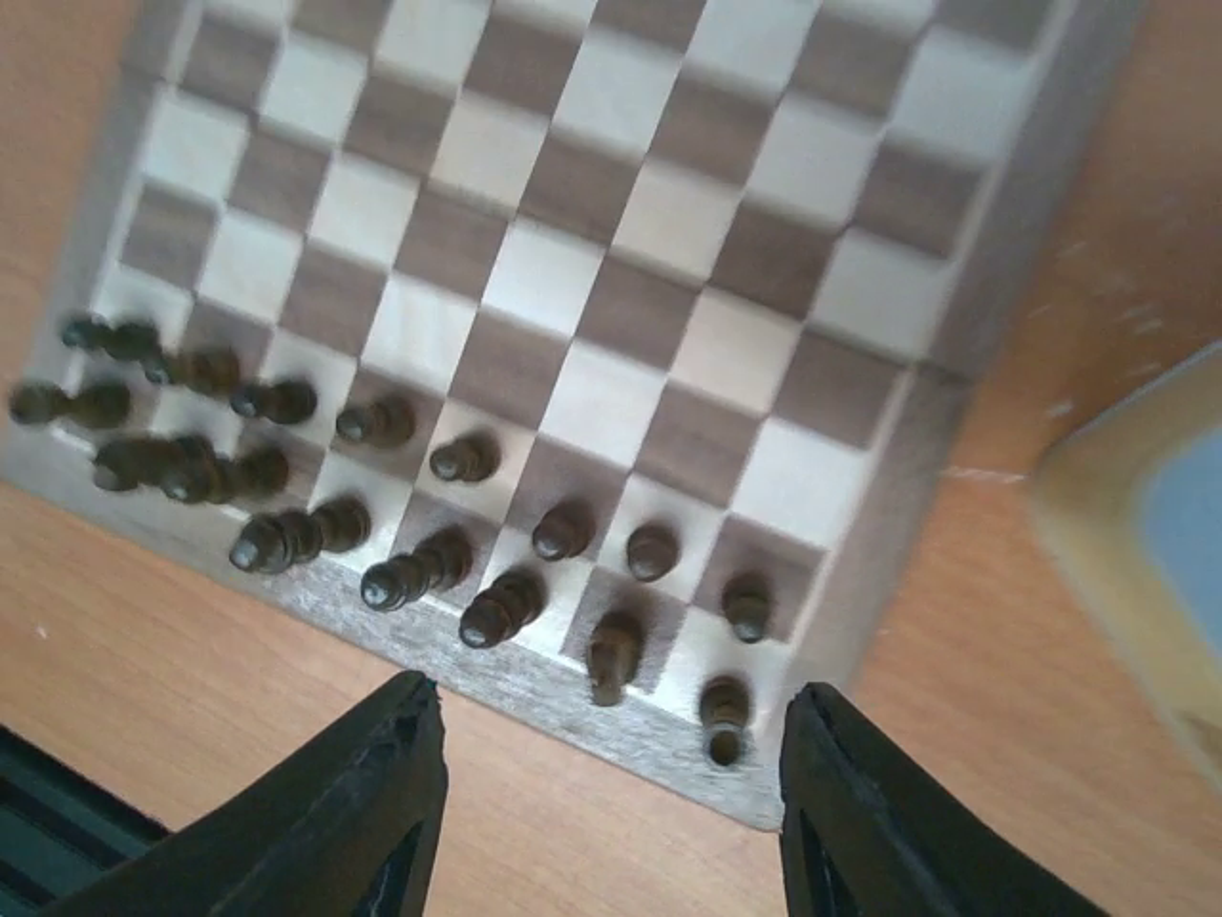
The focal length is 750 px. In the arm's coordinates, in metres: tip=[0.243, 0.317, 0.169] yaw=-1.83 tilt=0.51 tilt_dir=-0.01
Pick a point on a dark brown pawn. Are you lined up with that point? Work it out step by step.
Dark brown pawn: pixel (617, 640)
Where the gripper would land: (682, 568)
Offset right in the image: about -0.018 m
Offset up in the image: about -0.019 m
Image right, in the arm's axes = (cos(yaw), sin(yaw)) = (cos(-1.83), sin(-1.83)) = (-0.256, -0.967)
Image up, in the arm's axes = (-sin(yaw), cos(yaw)) = (0.967, -0.256)
Move = offset right * image right + offset up * image up = -0.018 * (-0.256, -0.967) + (-0.019) * (0.967, -0.256) = (-0.014, 0.022) m
Target = tip + move = (0.243, 0.317) + (-0.014, 0.022) = (0.229, 0.339) m
Length of the move = sqrt((-0.014)^2 + 0.022^2) = 0.026 m
Lined up (within 0.02 m)? 0.026 >= 0.02, so no
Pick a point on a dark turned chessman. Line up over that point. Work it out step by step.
Dark turned chessman: pixel (100, 405)
Where the gripper would land: (682, 568)
Offset right in the image: about -0.183 m
Offset up in the image: about 0.051 m
Image right, in the arm's axes = (cos(yaw), sin(yaw)) = (cos(-1.83), sin(-1.83)) = (-0.256, -0.967)
Image up, in the arm's axes = (-sin(yaw), cos(yaw)) = (0.967, -0.256)
Move = offset right * image right + offset up * image up = -0.183 * (-0.256, -0.967) + 0.051 * (0.967, -0.256) = (0.096, 0.164) m
Target = tip + move = (0.243, 0.317) + (0.096, 0.164) = (0.339, 0.481) m
Length of the move = sqrt(0.096^2 + 0.164^2) = 0.190 m
Lined up to begin with (within 0.02 m)? 0.190 >= 0.02, so no
